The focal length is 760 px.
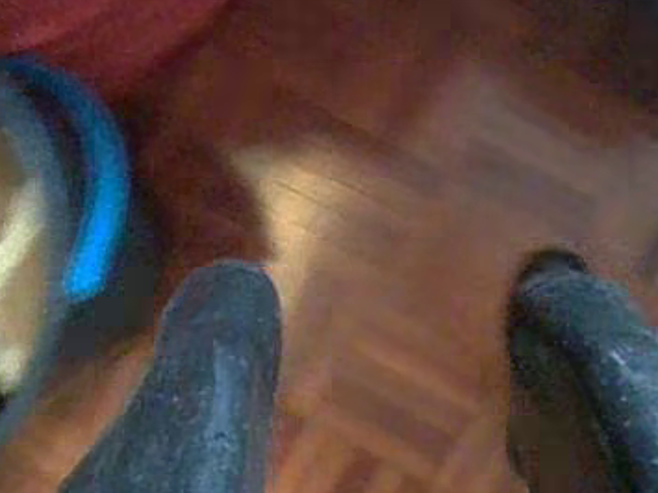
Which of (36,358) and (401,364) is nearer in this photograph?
(36,358)

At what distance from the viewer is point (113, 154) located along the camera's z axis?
430 mm

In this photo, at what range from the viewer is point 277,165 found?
2.113ft

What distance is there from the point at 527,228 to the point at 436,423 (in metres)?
0.181

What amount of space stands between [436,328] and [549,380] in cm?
55.6

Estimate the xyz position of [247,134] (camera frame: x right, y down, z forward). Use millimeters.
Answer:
(-70, -95, 645)

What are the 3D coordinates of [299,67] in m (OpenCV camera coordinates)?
(-0.025, -0.151, 0.640)

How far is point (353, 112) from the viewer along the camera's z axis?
63.7 cm

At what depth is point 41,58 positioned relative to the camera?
47.4 cm

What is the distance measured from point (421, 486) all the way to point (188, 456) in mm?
610

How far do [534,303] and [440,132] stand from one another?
553 mm

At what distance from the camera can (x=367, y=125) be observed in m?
0.636

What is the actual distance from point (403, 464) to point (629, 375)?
59.3 centimetres

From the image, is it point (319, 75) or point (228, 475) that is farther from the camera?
point (319, 75)

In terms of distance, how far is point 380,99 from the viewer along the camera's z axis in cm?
63.5

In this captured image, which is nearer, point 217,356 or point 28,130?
point 217,356

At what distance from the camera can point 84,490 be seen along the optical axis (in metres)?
0.060

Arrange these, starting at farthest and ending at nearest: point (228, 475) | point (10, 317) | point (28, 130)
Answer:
point (10, 317) → point (28, 130) → point (228, 475)

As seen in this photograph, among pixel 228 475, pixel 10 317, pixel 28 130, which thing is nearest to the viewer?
pixel 228 475

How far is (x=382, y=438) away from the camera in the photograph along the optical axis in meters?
0.636

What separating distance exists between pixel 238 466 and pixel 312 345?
58.4cm

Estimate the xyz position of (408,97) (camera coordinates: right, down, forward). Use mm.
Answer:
(67, -125, 632)

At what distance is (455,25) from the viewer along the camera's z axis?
2.057ft
